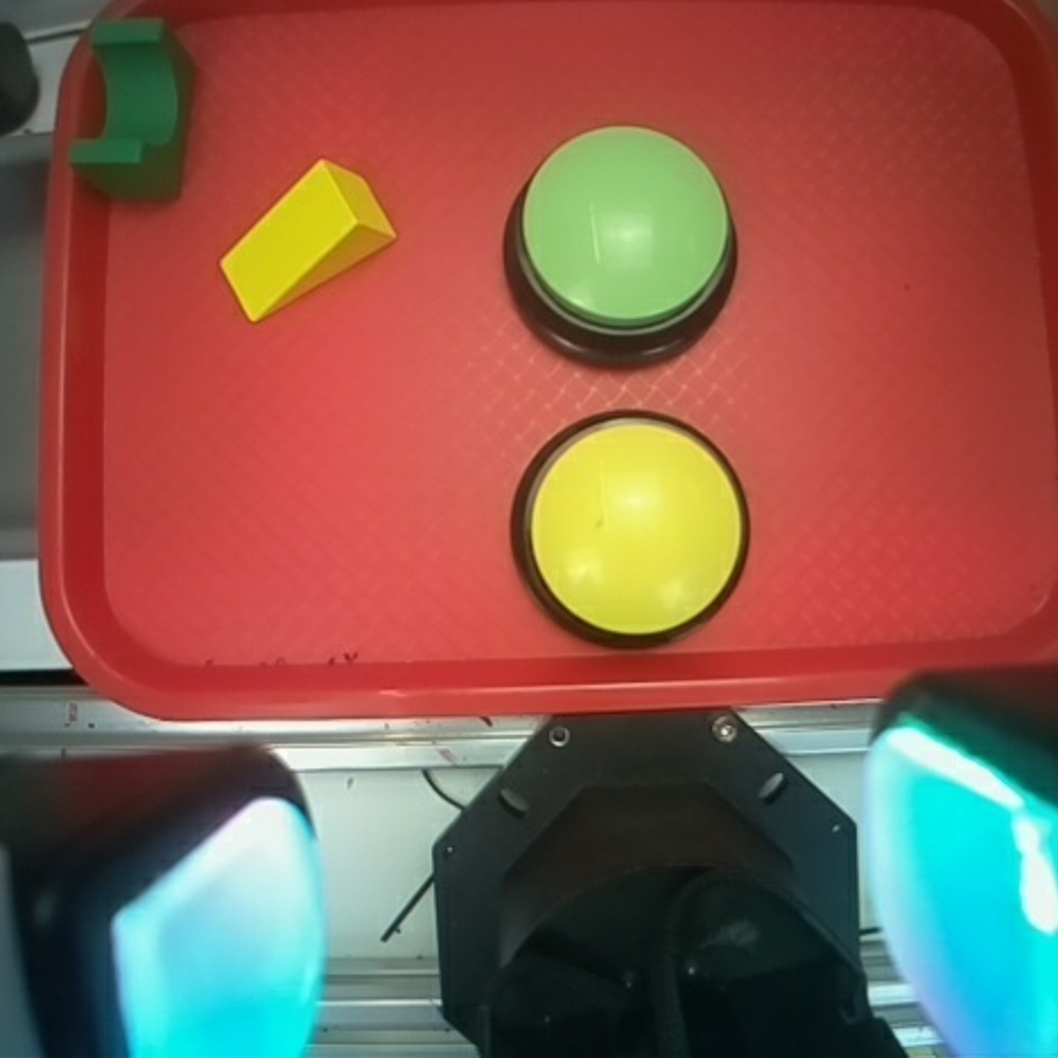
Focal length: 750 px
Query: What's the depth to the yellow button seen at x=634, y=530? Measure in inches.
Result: 10 in or so.
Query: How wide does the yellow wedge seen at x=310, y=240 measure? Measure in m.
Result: 0.03 m, roughly.
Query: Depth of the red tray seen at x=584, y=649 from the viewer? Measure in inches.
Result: Somewhere near 11 in.
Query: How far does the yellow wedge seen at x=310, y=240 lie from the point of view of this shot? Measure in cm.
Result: Looks like 28 cm.
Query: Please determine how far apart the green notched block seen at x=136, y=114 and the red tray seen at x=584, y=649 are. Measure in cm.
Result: ~28 cm
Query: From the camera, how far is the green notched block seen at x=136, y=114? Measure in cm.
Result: About 28 cm from the camera.
